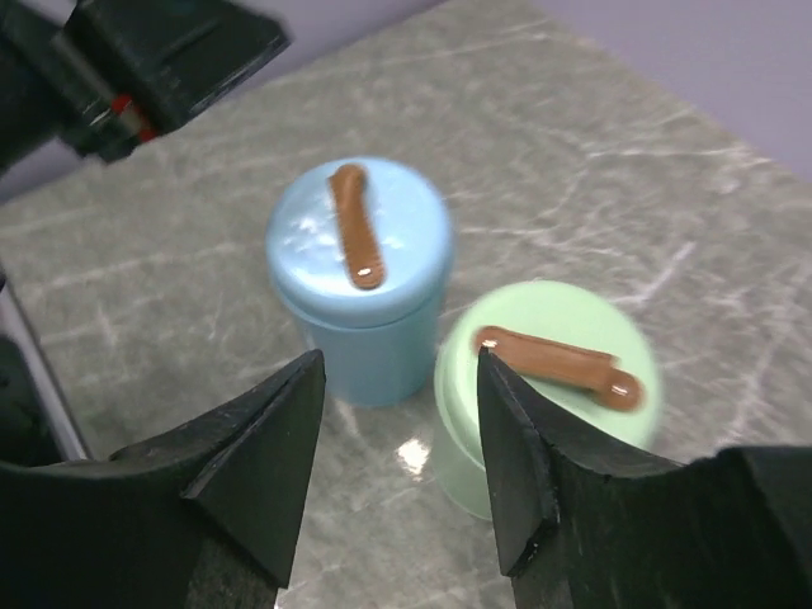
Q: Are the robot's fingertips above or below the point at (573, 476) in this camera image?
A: Above
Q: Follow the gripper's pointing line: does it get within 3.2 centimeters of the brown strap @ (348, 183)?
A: No
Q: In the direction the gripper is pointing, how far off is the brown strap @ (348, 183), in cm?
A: 14.3
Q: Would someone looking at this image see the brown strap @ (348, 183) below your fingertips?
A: No
